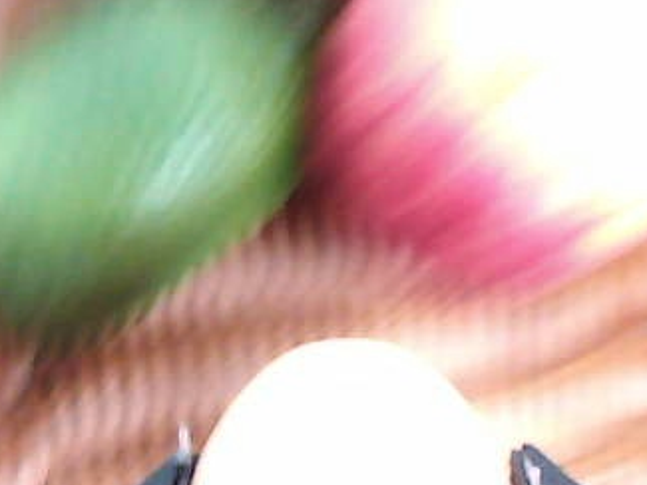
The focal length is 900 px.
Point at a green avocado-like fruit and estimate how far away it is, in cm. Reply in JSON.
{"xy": [130, 144], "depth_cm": 15.1}
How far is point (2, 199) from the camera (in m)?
0.149
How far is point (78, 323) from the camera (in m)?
0.167
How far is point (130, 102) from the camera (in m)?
0.151
